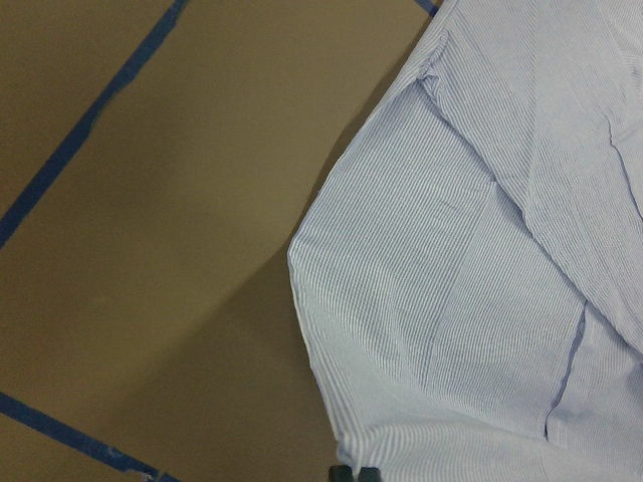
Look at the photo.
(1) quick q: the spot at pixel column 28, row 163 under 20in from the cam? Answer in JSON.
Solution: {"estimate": true}
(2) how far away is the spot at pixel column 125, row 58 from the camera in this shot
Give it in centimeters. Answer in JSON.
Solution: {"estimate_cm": 30}
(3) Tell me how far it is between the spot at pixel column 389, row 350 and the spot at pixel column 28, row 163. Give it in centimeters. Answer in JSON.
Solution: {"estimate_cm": 26}
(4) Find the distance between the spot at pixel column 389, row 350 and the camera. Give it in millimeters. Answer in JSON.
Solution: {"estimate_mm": 338}
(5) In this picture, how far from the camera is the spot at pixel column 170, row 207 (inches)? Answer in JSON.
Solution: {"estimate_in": 12}
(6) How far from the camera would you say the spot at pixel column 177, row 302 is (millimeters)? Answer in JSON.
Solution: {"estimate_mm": 301}
